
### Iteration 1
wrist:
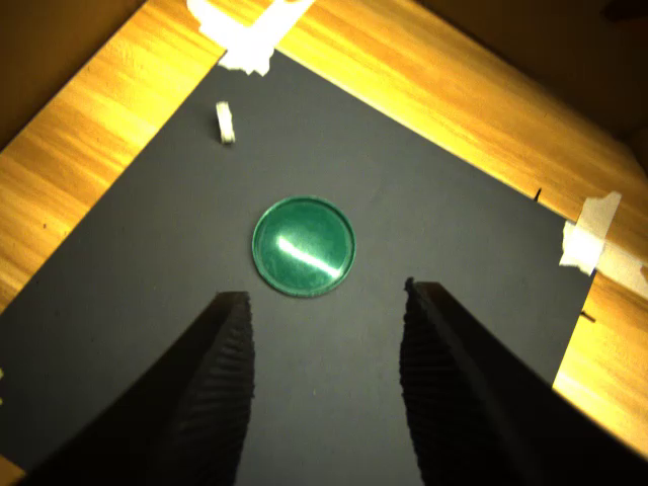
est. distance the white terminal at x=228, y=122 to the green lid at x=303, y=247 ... 9.3 centimeters.

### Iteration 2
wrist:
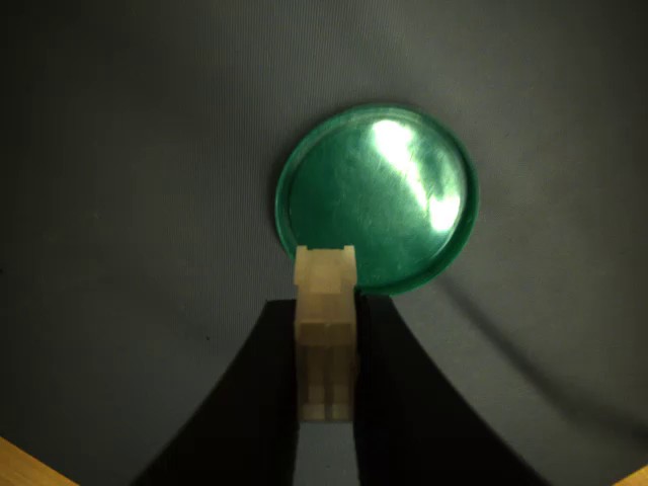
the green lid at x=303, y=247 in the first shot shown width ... 6.7 centimeters.
